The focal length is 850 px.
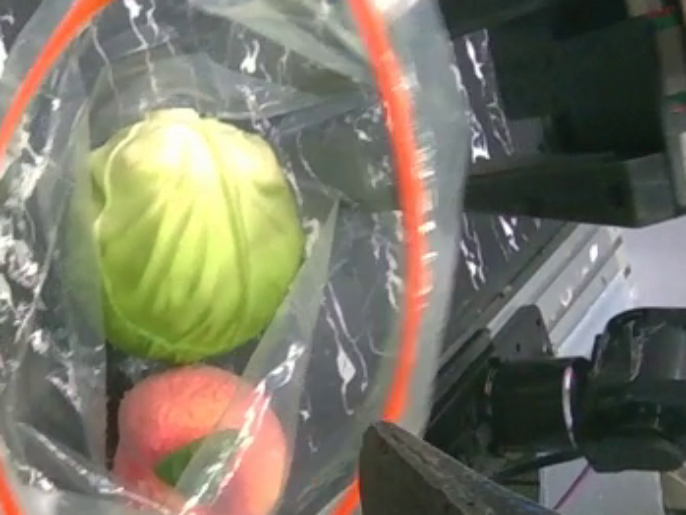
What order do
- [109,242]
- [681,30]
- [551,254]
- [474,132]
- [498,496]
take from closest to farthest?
[498,496] < [681,30] < [109,242] < [474,132] < [551,254]

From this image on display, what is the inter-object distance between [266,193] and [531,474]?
404mm

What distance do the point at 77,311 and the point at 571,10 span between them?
0.202 m

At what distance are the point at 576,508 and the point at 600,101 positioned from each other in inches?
18.67

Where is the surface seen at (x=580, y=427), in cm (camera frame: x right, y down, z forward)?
(13.8, 10.3, 54.1)

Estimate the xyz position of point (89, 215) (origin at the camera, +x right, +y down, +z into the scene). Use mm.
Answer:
(-97, -17, 319)

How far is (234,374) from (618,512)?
532 millimetres

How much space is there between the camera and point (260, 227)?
31.9 centimetres

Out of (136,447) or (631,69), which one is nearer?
(631,69)

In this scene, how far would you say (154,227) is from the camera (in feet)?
0.993

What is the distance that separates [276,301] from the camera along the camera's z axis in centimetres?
32.6

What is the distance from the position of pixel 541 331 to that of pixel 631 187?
0.423 m

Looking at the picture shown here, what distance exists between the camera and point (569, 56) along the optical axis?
0.310m

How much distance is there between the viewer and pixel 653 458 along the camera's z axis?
1.709 feet

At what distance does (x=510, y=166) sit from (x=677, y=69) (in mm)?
60

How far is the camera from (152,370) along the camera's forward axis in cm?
33.8

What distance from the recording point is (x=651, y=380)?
51.7 centimetres

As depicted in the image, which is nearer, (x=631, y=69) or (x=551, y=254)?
(x=631, y=69)

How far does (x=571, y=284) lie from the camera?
2.484 feet

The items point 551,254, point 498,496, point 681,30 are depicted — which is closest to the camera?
point 498,496

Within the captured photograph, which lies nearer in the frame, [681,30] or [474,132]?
[681,30]

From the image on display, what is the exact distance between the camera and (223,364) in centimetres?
33.1

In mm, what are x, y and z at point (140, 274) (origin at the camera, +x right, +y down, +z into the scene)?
(-74, 6, 306)
